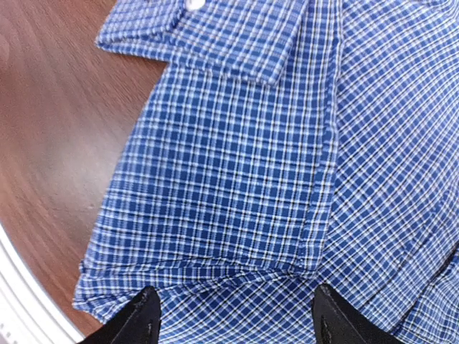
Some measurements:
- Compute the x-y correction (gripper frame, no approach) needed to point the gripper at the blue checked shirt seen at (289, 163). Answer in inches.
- 1.0 in to the right, 1.7 in up.
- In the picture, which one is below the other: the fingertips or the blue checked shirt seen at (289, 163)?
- The fingertips.
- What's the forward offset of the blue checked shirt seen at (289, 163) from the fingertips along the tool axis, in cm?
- 4.4 cm.
